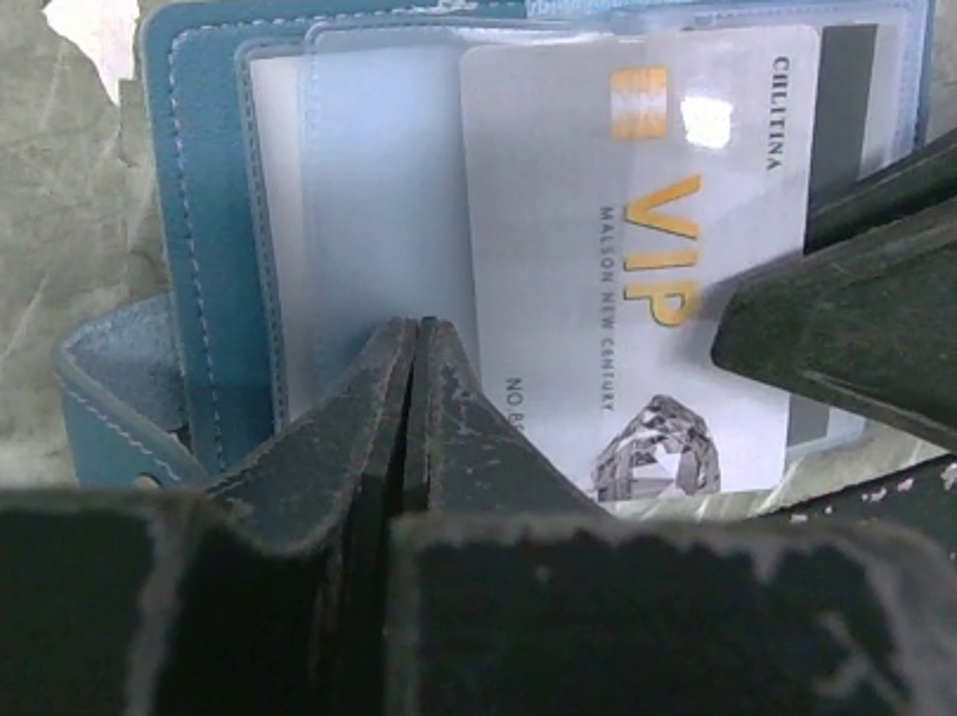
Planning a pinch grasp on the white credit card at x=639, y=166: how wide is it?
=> Roughly 5.1 cm.
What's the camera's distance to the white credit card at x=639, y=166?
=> Roughly 14.8 cm.
